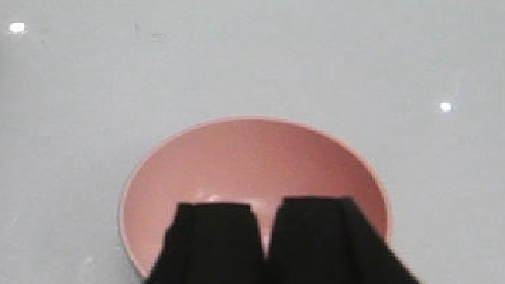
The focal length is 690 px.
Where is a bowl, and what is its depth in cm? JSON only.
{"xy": [256, 163], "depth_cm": 40.5}
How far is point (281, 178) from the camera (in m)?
0.403
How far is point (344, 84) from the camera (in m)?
0.531
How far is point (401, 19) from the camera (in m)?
0.615
